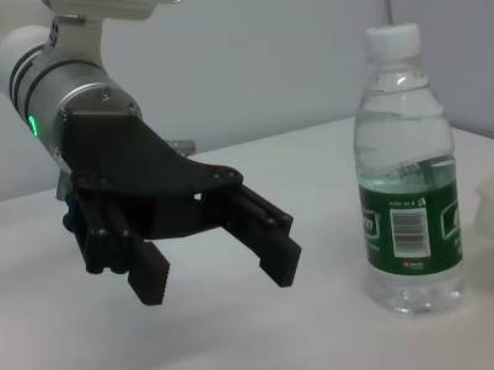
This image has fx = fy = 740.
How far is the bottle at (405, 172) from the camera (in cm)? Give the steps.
Real span ≈ 17.8 cm
Edge pixels: (393, 26), (418, 313)
Span in pixels = sqrt((418 - 393)^2 + (313 - 26)^2) = 288 px
Depth = focal length * real span / span in pixels = 740 * 17.8 / 288 = 45.7 cm
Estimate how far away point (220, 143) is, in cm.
92.0
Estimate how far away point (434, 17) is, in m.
0.859
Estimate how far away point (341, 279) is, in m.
0.526
